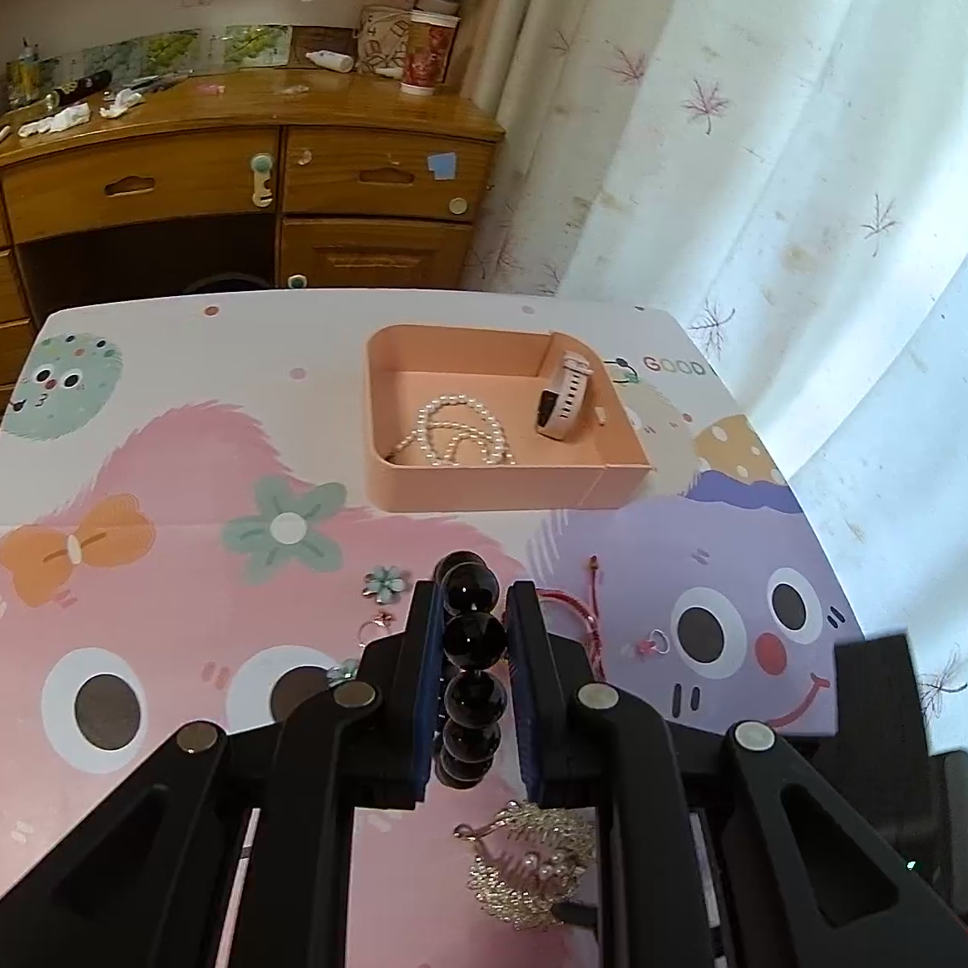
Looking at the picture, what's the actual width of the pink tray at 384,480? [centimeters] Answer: Approximately 18.2 centimeters.
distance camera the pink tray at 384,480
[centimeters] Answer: Approximately 28.5 centimeters.
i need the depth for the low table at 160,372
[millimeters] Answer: 332 millimeters, roughly.
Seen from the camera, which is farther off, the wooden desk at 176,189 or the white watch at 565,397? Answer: The wooden desk lies farther out.
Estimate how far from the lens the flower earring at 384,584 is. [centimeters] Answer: Around 27.2 centimeters.
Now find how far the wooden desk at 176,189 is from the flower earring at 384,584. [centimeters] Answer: It comes to 71.5 centimeters.
